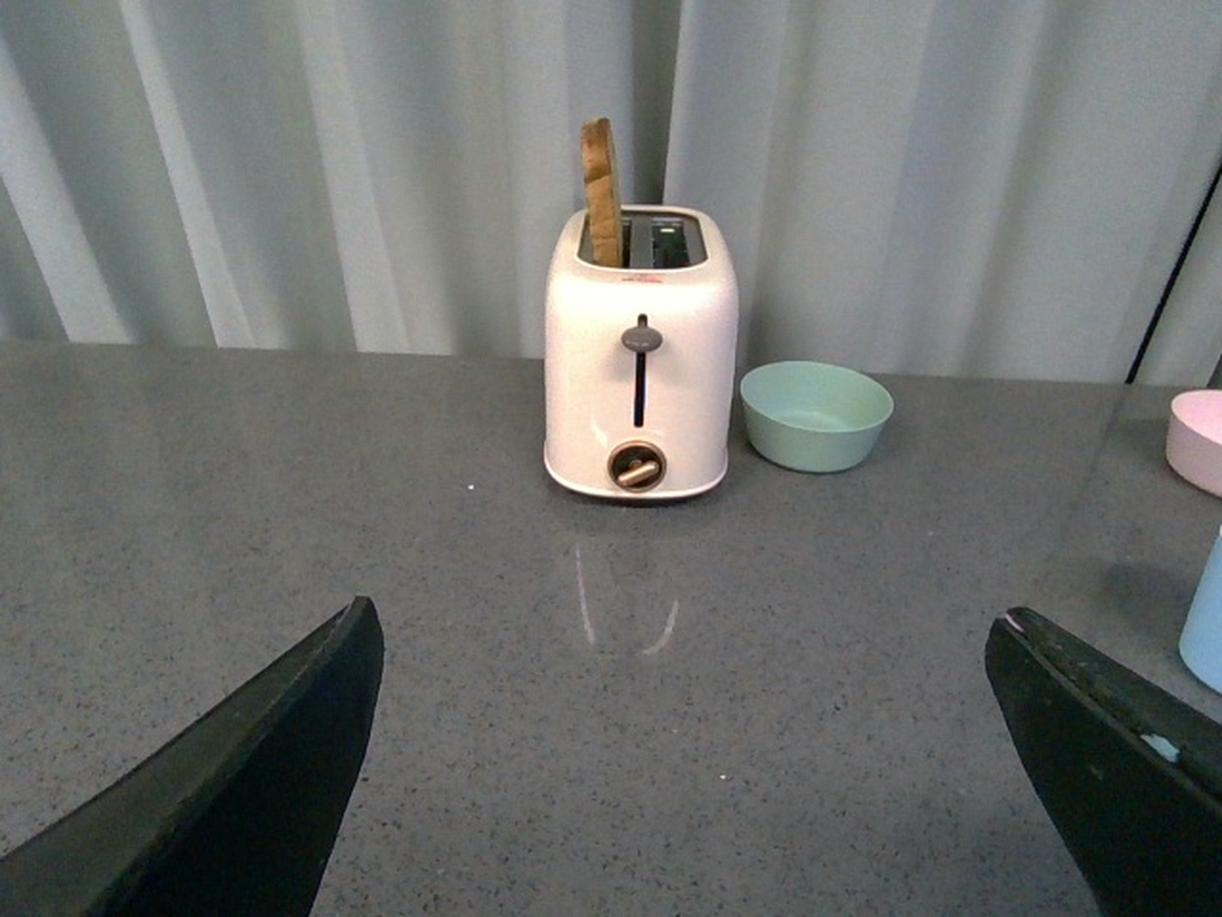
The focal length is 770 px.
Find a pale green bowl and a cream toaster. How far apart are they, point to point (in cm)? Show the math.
Pale green bowl: pixel (799, 438), depth ≈ 56.8 cm
Cream toaster: pixel (642, 333), depth ≈ 44.8 cm
Difference in the image plane ≈ 13.4 cm
Depth difference = 56.8 − 44.8 = 12.0 cm
Distance = √(difference in the image plane² + depth difference²) = √(13.4² + 12.0²) = 18.0 cm
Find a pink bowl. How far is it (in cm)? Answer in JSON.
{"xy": [1194, 434], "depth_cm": 57.9}
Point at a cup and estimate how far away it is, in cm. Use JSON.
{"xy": [1203, 629], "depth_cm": 41.0}
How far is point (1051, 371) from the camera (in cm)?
74.9
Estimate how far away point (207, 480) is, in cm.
57.5
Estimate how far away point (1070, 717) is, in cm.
8.4
